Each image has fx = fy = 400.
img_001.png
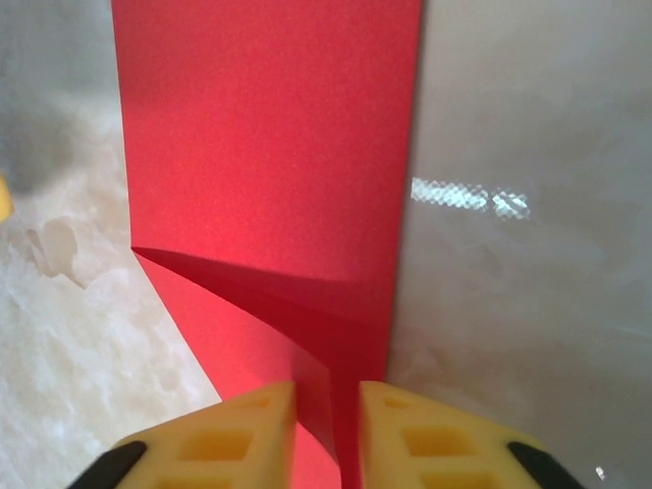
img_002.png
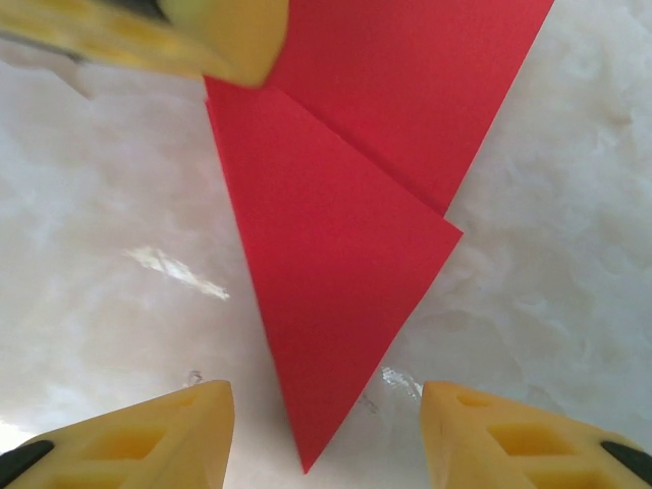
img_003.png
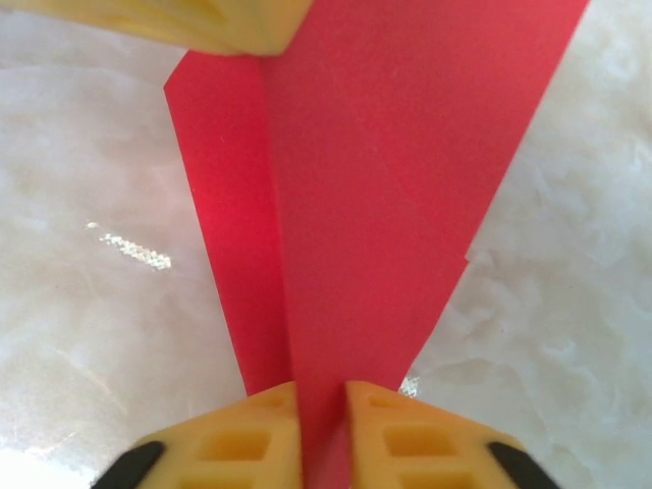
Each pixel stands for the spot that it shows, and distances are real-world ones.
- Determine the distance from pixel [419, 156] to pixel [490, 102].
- 32 millimetres
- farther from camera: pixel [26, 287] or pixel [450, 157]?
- pixel [450, 157]
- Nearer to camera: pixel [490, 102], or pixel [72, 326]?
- pixel [72, 326]
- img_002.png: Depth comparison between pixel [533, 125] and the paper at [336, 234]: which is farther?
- pixel [533, 125]
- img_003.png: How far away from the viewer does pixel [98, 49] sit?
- 100 millimetres
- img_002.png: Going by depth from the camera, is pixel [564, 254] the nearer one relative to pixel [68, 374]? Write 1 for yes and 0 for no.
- 0
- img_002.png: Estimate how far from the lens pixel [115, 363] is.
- 126 millimetres
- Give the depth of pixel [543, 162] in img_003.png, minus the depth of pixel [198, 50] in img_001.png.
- 26 millimetres
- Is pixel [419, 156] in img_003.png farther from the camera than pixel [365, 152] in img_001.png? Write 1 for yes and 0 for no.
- 1
